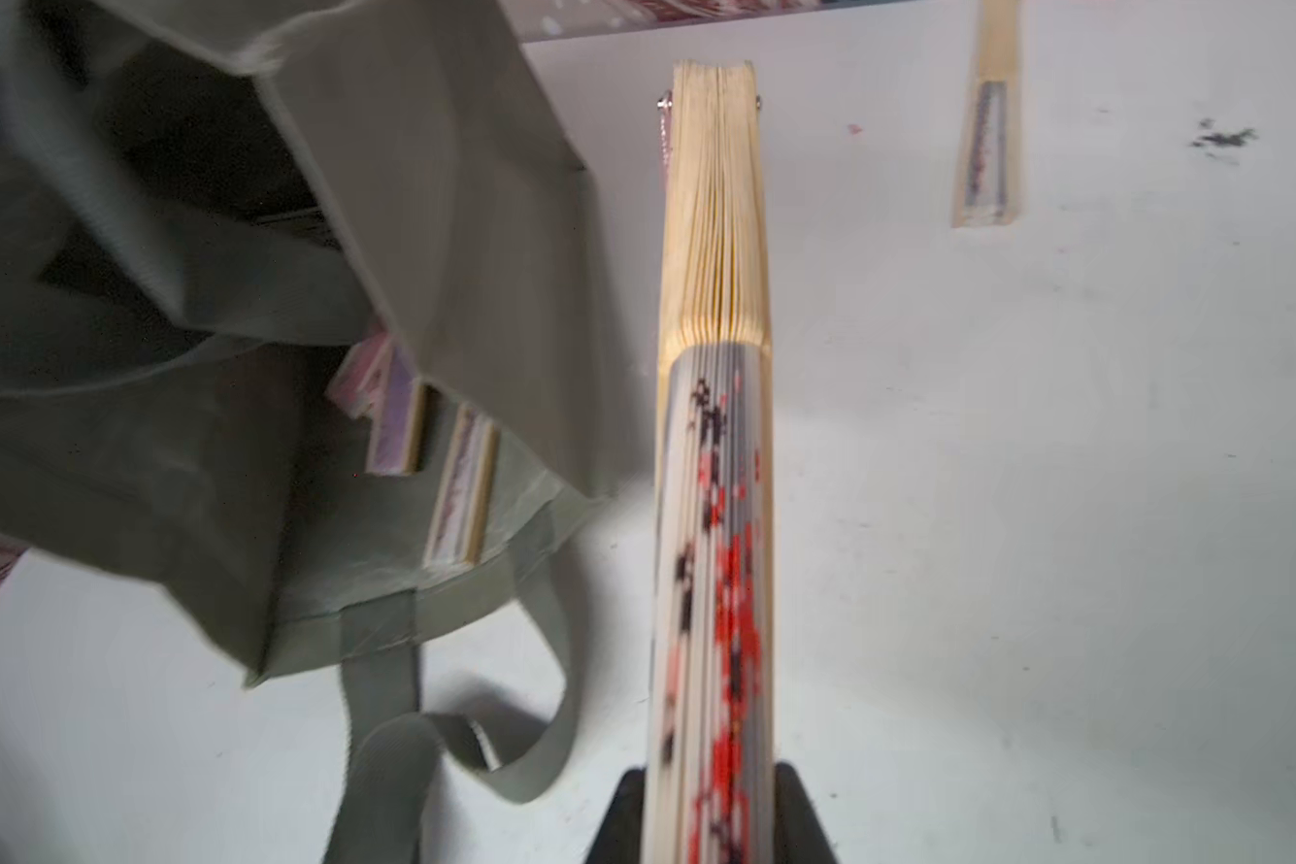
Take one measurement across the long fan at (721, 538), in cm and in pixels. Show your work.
Actual size ≈ 1.5 cm
Edges: (657, 538), (770, 538)
Size in pixels = 770 − 657 = 113 px
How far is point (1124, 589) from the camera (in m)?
0.272
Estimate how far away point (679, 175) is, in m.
0.129
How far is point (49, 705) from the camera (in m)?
0.431
